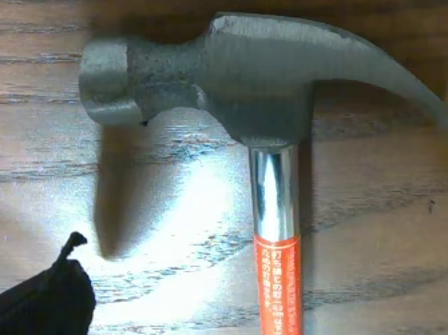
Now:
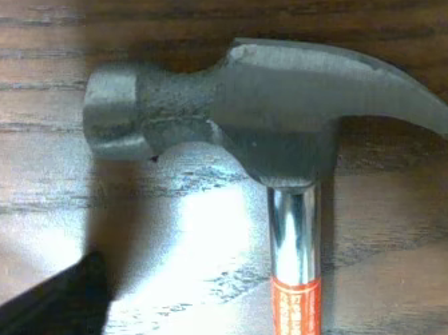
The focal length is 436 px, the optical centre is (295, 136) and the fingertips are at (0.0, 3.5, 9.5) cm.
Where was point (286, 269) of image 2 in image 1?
[267, 226]
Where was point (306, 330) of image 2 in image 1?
[287, 285]
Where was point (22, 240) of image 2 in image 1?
[20, 208]
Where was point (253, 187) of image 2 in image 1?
[237, 154]
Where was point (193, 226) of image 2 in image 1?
[182, 191]
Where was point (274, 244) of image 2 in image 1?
[256, 204]
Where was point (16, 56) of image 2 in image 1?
[15, 31]
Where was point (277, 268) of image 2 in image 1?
[259, 227]
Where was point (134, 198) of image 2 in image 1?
[126, 166]
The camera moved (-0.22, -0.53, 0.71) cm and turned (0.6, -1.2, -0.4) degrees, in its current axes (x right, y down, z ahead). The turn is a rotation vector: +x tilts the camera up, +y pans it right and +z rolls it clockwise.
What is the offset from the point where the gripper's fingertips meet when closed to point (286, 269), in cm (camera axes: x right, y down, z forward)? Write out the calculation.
In image 1: (267, 226)
Lens distortion: small
Without the rotation = (267, 226) rotated by (-0.6, 1.2, 0.4) degrees = (275, 230)
Parallax in y = 230 - 269 = -39 px
Pixels from centre = 230 - 136 = 94 px
Depth = (focal length * move down - pixels from centre * move ahead) / parallax = (436 * (-0.53) - 94 * 0.71) / (-39) = (-231.08 - 66.74) / (-39) = -297.82 / (-39) = 7.6 cm
Right of the camera = (x - centre x) * depth / focal length = (286 - 295) * 7.6 / 436 = -0.2 cm
Down from the camera = (y - centre y) * depth / focal length = (269 - 136) * 7.6 / 436 = 2.3 cm
From the fingertips = (right, down, depth) - fingertips = (-0.2, 2.3, 7.6) - (0.0, 3.5, 9.5) = (-0.2, -1.2, -1.9) cm
Would the fingertips close on that exact spot? no
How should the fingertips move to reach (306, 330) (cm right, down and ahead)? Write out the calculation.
In image 1: (287, 285)
Lens distortion: small
Without the rotation = (287, 285) rotated by (-0.6, 1.2, 0.4) degrees = (295, 290)
Parallax in y = 290 - 330 = -40 px
Pixels from centre = 290 - 136 = 154 px
Depth = (focal length * move down - pixels from centre * move ahead) / parallax = (436 * (-0.53) - 154 * 0.71) / (-40) = (-231.08 - 109.34) / (-40) = -340.42 / (-40) = 8.5 cm
Right of the camera = (x - centre x) * depth / focal length = (306 - 295) * 8.5 / 436 = 0.2 cm
Down from the camera = (y - centre y) * depth / focal length = (330 - 136) * 8.5 / 436 = 3.8 cm
From the fingertips = (right, down, depth) - fingertips = (0.2, 3.8, 8.5) - (0.0, 3.5, 9.5) = (0.2, 0.3, -1.0) cm
Would the fingertips close on that exact spot? yes
